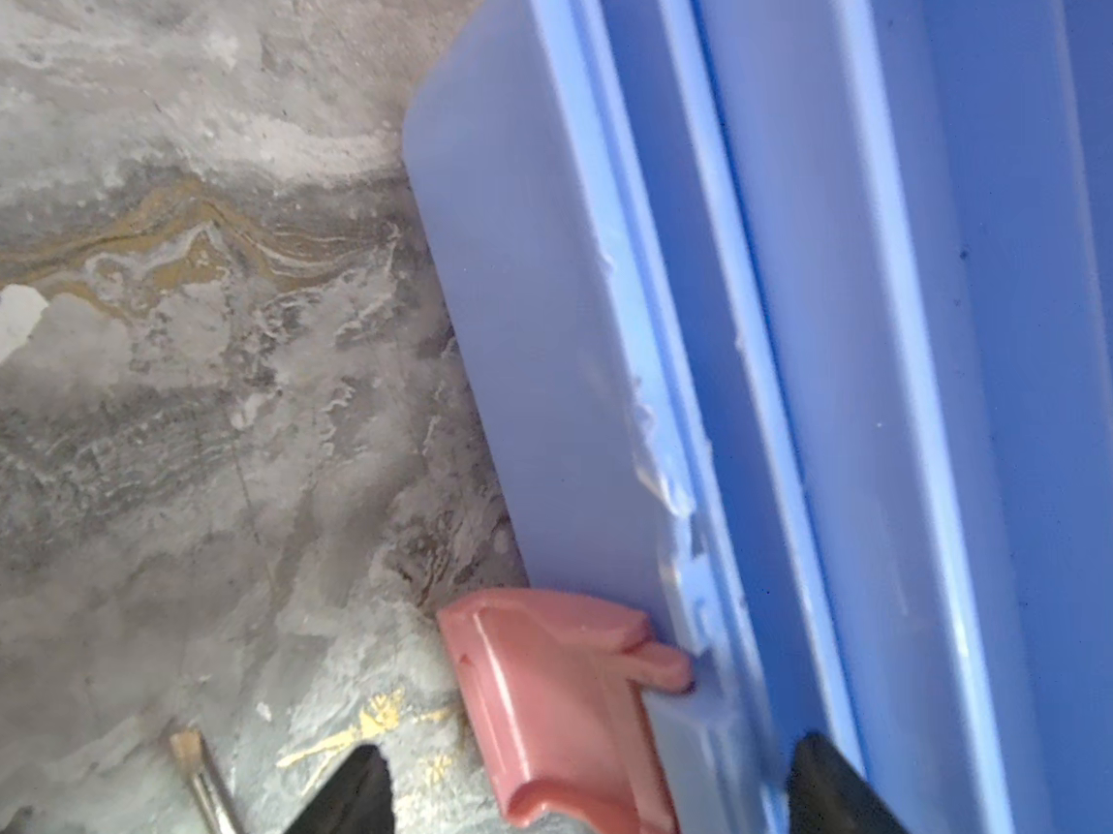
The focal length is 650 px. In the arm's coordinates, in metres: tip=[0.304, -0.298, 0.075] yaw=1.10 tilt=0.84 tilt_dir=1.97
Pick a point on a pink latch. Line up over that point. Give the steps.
Pink latch: pixel (559, 658)
Going straight down, the gripper lands at: (413, 683)
Error right in the image ~ 0.010 m
Error up in the image ~ 0.011 m
Image right, in the arm's axes = (cos(yaw), sin(yaw)) = (cos(1.10), sin(1.10)) = (0.454, 0.891)
Image up, in the arm's axes = (-sin(yaw), cos(yaw)) = (-0.891, 0.454)
Move = error right * image right + error up * image up = 0.010 * (0.454, 0.891) + 0.011 * (-0.891, 0.454) = (-0.005, 0.014) m
Goal = tip + move = (0.304, -0.298) + (-0.005, 0.014) = (0.299, -0.284) m
Distance to move = sqrt((-0.005)**2 + 0.014**2) = 0.015 m
Already lined up (within 0.02 m)? 0.015 < 0.02, so yes
